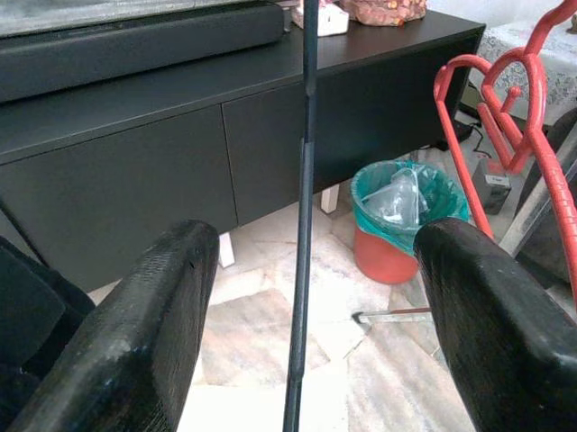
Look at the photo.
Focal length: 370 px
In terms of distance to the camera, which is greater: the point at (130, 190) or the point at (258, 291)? The point at (258, 291)
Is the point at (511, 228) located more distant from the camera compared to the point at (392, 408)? No
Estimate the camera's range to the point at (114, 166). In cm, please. Roughly 63.6 cm
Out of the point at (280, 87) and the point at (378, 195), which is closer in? The point at (280, 87)
